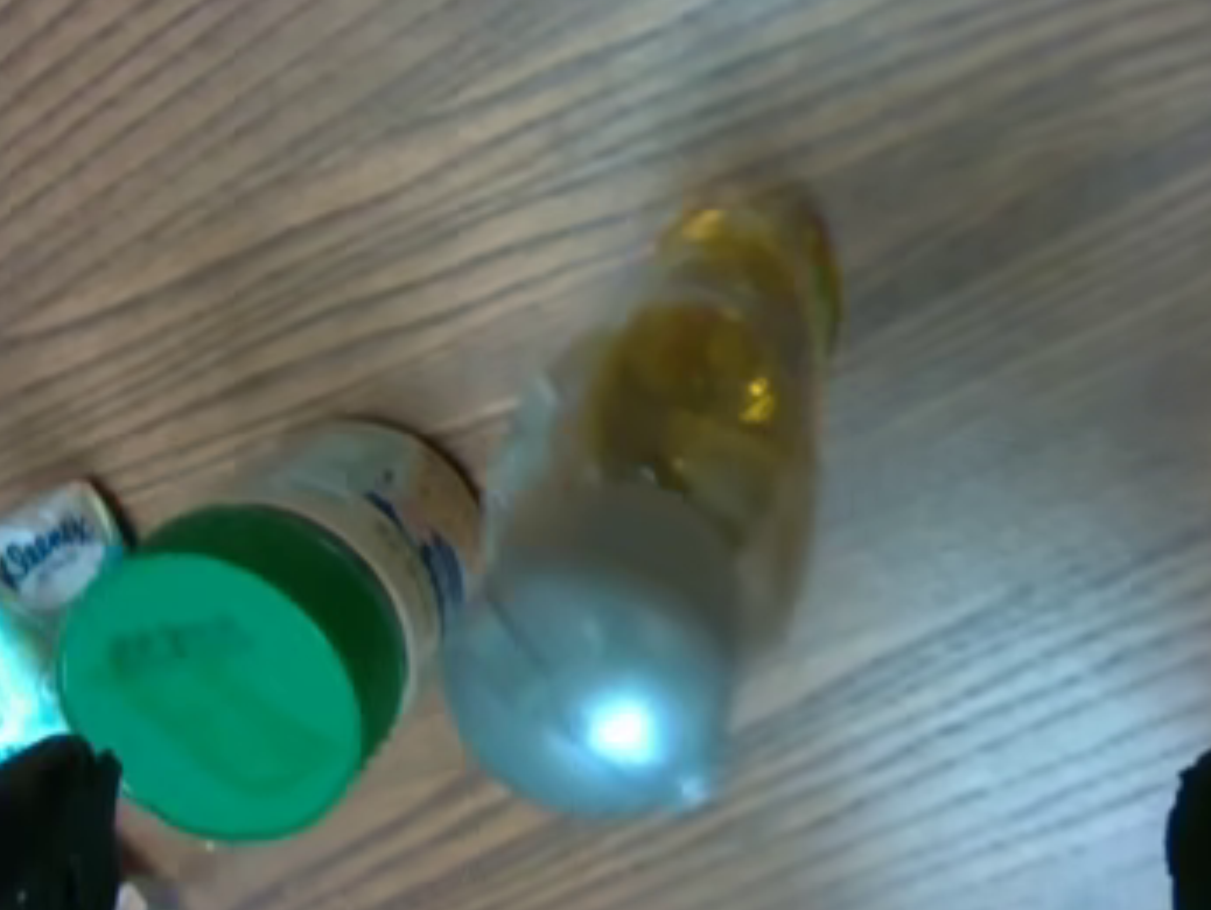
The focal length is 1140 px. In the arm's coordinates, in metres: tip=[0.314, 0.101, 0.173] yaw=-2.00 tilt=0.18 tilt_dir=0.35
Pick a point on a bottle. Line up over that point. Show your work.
Bottle: at (656, 463)
Where the gripper would land: (696, 683)
Offset right in the image ≈ -0.007 m
Offset up in the image ≈ 0.013 m
Image right, in the arm's axes = (cos(yaw), sin(yaw)) = (cos(-2.00), sin(-2.00)) = (-0.416, -0.909)
Image up, in the arm's axes = (-sin(yaw), cos(yaw)) = (0.909, -0.416)
Move = offset right × image right + offset up × image up = -0.007 × (-0.416, -0.909) + 0.013 × (0.909, -0.416) = (0.015, 0.001) m
Goal = tip + move = (0.314, 0.101) + (0.015, 0.001) = (0.329, 0.102) m
Length of the move = √(0.015² + 0.001²) = 0.015 m
Lined up already (within 0.02 m)? 0.015 < 0.02, so yes
